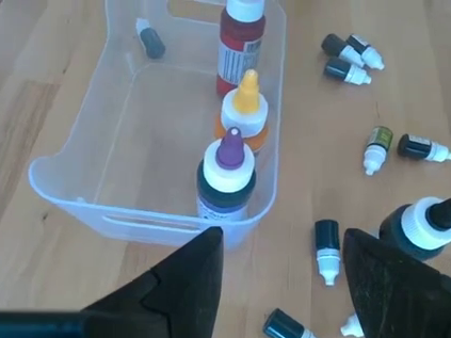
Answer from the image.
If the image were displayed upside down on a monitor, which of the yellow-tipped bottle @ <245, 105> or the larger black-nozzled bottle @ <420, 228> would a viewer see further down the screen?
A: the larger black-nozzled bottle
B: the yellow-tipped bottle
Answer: B
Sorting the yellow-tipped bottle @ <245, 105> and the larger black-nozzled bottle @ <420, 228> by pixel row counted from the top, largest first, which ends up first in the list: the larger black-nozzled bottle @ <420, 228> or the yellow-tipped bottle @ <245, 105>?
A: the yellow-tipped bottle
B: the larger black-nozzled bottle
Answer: B
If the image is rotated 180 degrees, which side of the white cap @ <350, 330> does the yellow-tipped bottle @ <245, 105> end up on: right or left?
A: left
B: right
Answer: B
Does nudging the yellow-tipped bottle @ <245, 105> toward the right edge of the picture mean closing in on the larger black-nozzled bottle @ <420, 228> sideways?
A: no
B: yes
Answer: B
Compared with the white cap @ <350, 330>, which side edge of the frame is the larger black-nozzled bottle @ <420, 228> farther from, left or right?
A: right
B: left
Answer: B
